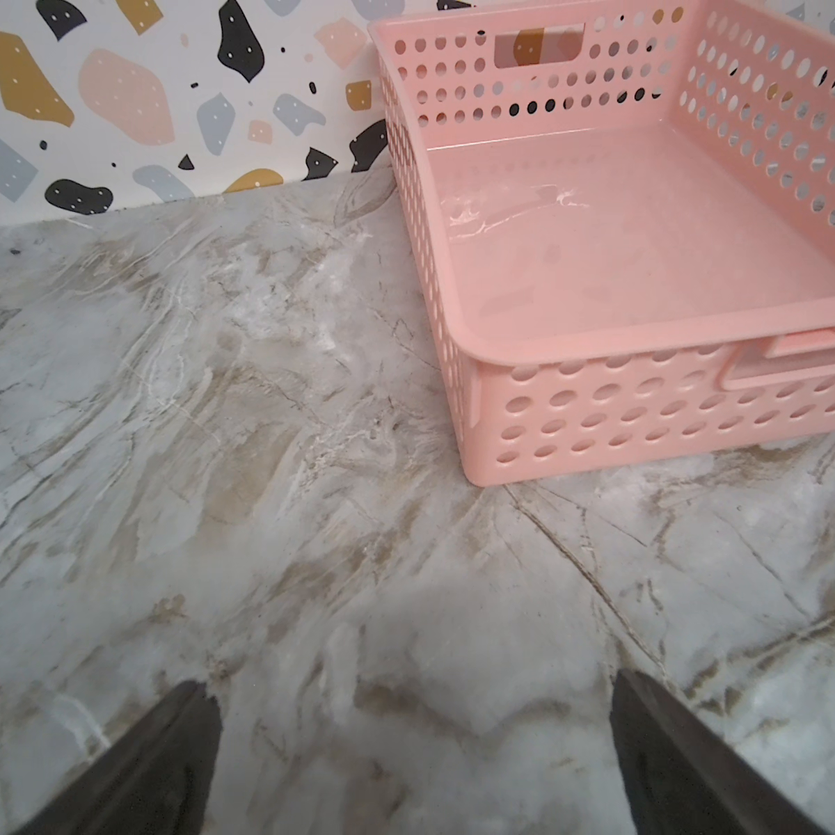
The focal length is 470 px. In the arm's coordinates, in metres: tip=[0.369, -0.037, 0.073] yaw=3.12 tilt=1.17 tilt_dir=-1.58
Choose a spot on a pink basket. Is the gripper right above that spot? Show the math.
Pink basket: at (740, 239)
Going straight down, the gripper lands at: (425, 749)
Error right in the image: about 0.200 m
Error up in the image: about 0.246 m
Image right, in the arm's axes = (cos(yaw), sin(yaw)) = (cos(3.12), sin(3.12)) = (-1.000, 0.022)
Image up, in the arm's axes = (-sin(yaw), cos(yaw)) = (-0.022, -1.000)
Move = error right * image right + error up * image up = 0.200 * (-1.000, 0.022) + 0.246 * (-0.022, -1.000) = (-0.205, -0.242) m
Target = tip + move = (0.369, -0.037) + (-0.205, -0.242) = (0.164, -0.279) m
Distance to move = sqrt((-0.205)^2 + (-0.242)^2) = 0.317 m
Lined up (within 0.02 m)? 0.317 >= 0.02, so no
